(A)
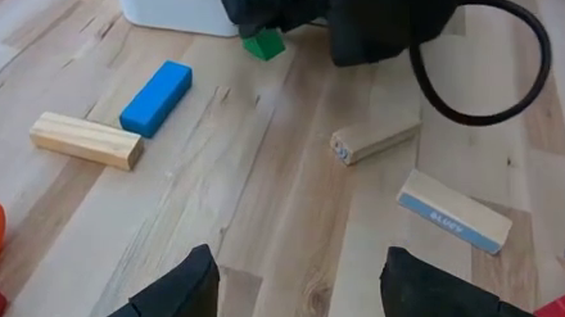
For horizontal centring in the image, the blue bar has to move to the right.
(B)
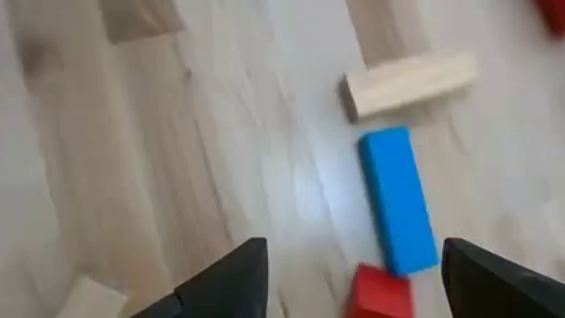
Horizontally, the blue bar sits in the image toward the right.
